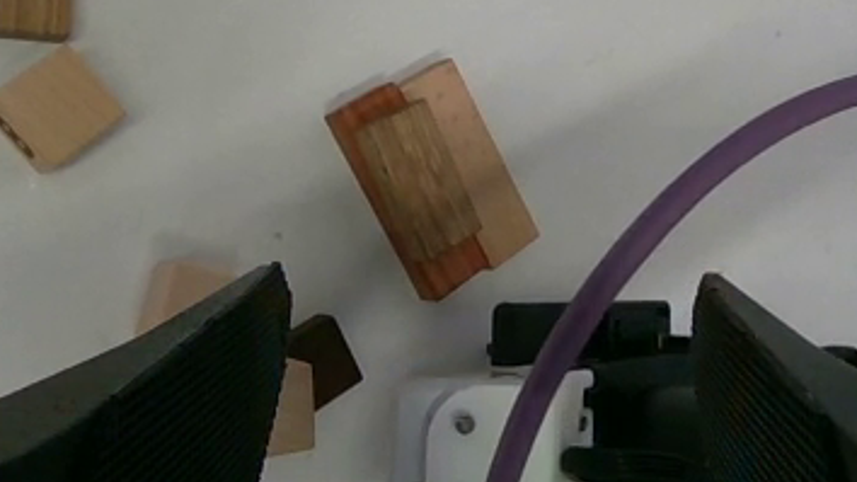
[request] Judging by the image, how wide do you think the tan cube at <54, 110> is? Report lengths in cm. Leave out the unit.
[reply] 3.3
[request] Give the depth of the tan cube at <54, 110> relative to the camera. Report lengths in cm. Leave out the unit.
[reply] 30.3
